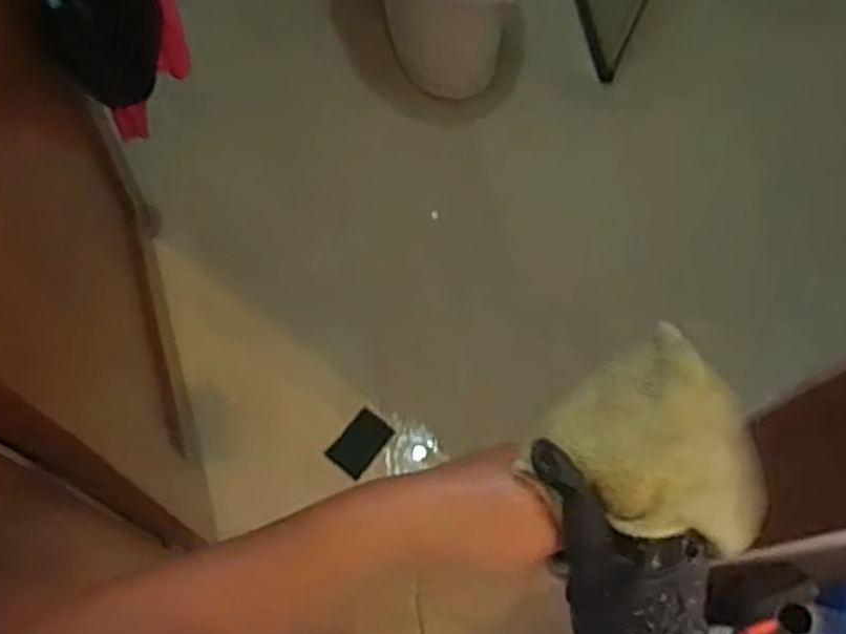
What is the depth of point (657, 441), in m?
0.34
